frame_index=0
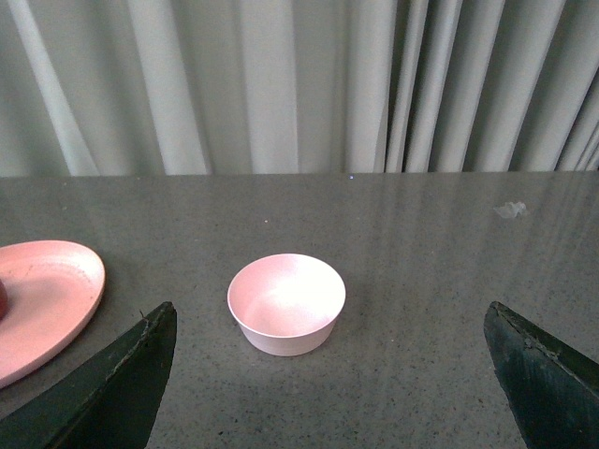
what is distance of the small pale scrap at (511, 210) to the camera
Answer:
Close to 61 centimeters.
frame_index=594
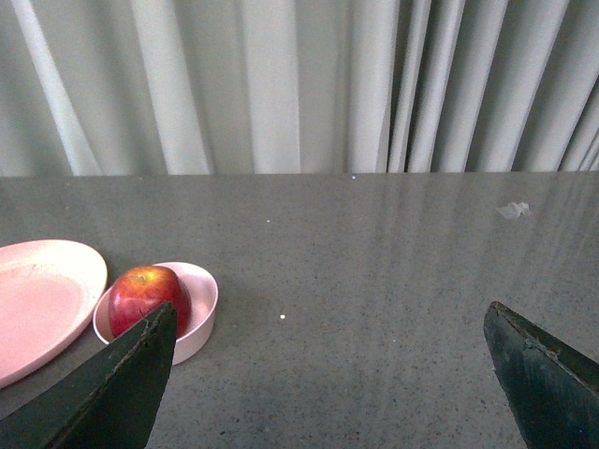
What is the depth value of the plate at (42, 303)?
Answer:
It's roughly 43 centimeters from the lens.
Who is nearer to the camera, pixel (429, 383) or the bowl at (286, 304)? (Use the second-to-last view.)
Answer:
Looks like pixel (429, 383).
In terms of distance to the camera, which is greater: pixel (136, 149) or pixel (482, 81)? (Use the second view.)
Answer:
The farther one is pixel (136, 149).
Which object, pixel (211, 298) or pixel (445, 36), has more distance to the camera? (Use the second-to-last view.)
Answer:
Pixel (445, 36), I'd say.
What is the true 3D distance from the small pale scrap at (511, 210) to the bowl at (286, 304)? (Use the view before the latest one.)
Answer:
Estimated: 42 centimeters.
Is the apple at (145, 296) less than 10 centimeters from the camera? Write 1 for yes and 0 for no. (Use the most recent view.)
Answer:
0
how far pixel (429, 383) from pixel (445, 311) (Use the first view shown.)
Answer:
Around 10 centimeters, point to point.
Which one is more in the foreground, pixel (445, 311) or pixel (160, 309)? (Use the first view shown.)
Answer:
Pixel (160, 309), it seems.
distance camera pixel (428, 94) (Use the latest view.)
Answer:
Roughly 62 centimeters from the viewpoint.
